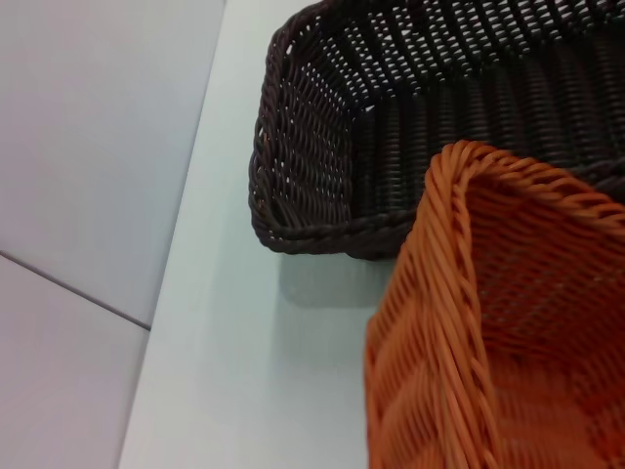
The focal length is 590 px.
The surface at (246, 129) is at a depth of 21 inches.
Of the surface at (37, 83) and the surface at (131, 175), the more distant from the viewpoint is the surface at (131, 175).
The surface at (75, 238) appears at a camera distance of 19 inches.
Looking through the camera, the surface at (75, 268) is about 19 inches away.
